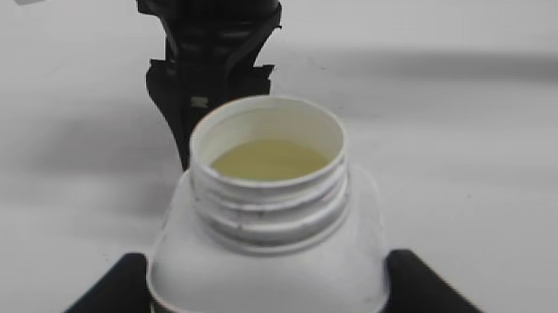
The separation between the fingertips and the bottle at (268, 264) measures 0.020 metres.
